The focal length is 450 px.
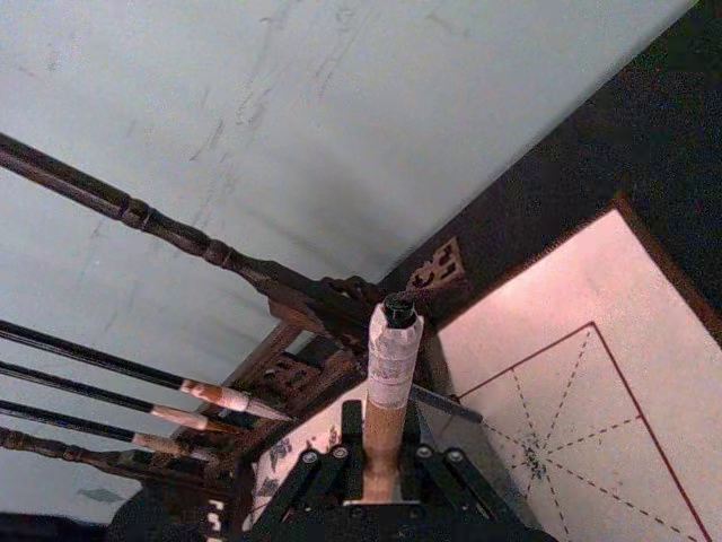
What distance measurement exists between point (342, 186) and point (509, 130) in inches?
4.93

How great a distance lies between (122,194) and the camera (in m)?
0.20

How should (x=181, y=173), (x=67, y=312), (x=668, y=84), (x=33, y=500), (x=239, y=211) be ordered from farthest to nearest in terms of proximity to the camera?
(x=33, y=500)
(x=67, y=312)
(x=239, y=211)
(x=181, y=173)
(x=668, y=84)

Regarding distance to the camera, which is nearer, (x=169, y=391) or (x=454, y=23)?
(x=454, y=23)

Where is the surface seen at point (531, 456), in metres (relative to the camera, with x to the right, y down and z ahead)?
(0.085, 0.091, 0.217)

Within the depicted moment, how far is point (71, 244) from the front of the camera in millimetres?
358

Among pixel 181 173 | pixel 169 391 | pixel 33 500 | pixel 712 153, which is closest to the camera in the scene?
pixel 712 153

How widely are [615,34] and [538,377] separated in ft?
0.69

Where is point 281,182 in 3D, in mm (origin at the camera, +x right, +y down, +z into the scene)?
(-57, -66, 328)

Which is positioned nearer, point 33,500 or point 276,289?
point 276,289

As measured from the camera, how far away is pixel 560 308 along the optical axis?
238 millimetres

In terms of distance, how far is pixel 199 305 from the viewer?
422 mm

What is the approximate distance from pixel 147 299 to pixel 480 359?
30.6cm

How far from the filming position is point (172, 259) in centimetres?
37.7

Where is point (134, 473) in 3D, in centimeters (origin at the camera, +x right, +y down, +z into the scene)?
(-18.4, 16.6, 36.2)

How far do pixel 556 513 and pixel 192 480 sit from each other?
306 mm

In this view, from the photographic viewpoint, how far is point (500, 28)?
0.26 m

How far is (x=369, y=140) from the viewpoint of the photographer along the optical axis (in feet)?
1.01

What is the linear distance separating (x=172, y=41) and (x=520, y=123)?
0.23 metres

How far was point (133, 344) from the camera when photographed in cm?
46.0

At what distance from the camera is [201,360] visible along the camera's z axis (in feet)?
1.60

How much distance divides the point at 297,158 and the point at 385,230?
97 millimetres

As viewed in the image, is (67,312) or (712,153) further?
(67,312)
